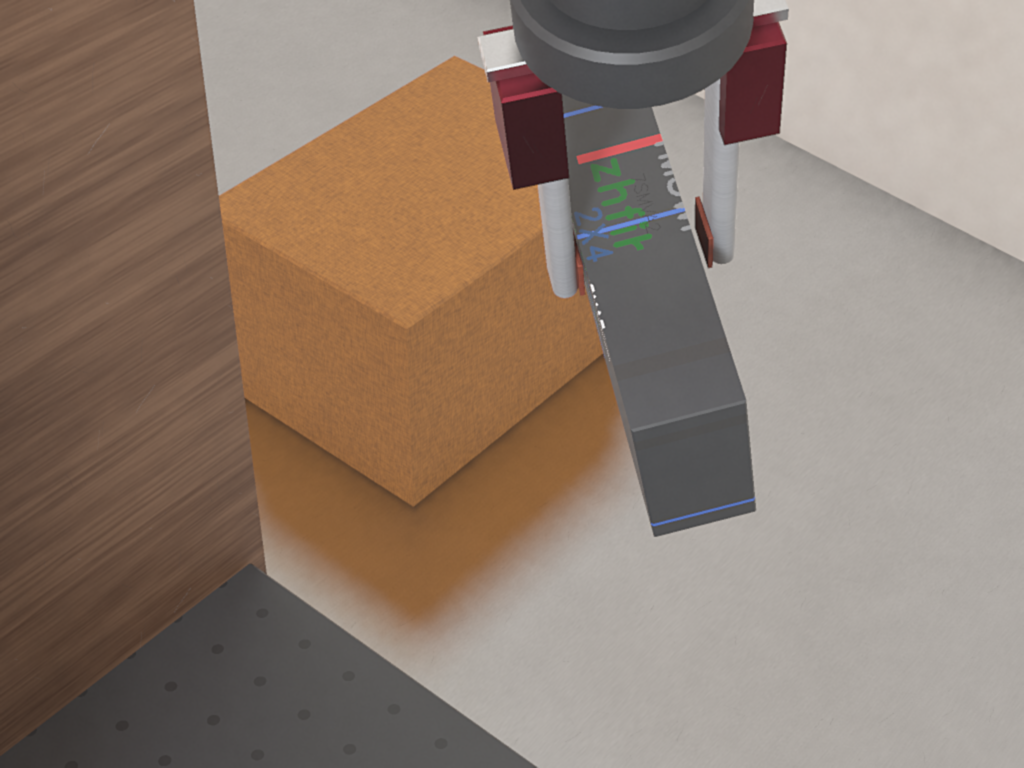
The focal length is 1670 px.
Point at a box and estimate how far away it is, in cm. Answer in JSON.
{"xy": [657, 321], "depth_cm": 59.3}
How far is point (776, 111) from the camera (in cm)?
55.7
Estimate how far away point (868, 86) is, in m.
2.816
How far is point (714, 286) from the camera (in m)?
2.700
